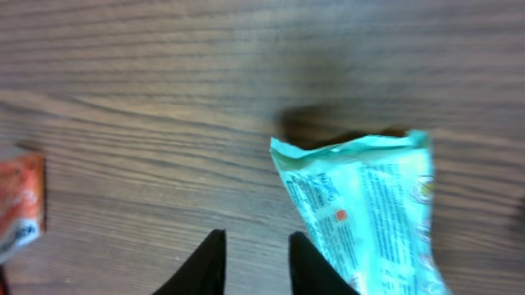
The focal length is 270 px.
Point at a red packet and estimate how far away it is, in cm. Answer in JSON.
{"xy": [20, 161], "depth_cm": 17.9}
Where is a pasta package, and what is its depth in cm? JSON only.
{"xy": [390, 265], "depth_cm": 15.0}
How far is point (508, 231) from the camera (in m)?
0.154
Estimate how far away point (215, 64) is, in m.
0.154
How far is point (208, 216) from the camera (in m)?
0.185
